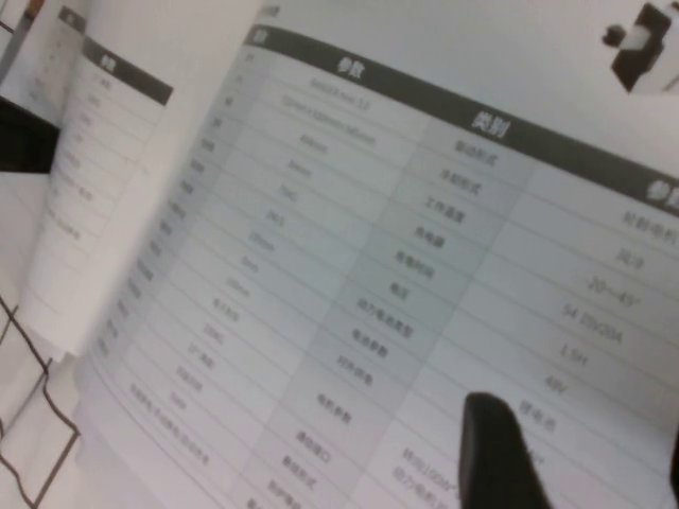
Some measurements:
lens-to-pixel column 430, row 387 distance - 17.1 centimetres.
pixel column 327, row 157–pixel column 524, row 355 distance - 8.9 centimetres.
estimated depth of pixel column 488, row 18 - 18.7 centimetres.
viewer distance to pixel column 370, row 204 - 19.4 centimetres.
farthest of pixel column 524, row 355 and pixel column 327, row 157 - Pixel column 327, row 157.
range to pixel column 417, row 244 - 18.2 centimetres.
